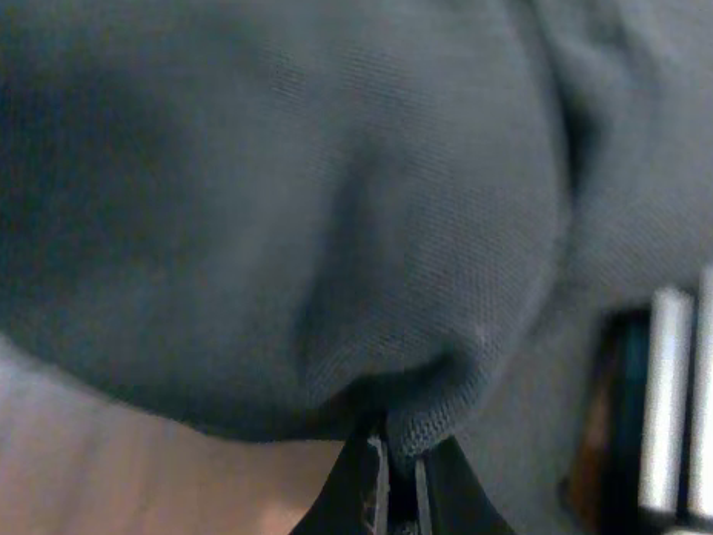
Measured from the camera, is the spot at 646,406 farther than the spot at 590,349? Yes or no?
No

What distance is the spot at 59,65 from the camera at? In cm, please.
12.5 cm.

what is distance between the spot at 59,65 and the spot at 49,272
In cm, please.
Just about 5.0 cm.

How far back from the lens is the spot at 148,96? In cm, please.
About 12.2 cm from the camera.

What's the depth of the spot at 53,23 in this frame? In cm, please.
Approximately 12.4 cm.

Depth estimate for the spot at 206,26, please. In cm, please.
That's 12.3 cm.

